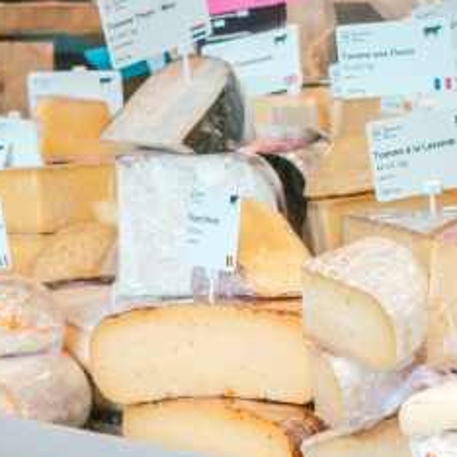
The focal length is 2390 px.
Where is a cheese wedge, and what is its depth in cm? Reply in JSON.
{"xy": [202, 352], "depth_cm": 187.2}
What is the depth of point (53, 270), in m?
2.053
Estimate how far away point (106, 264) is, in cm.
203.8
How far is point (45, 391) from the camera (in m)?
1.879
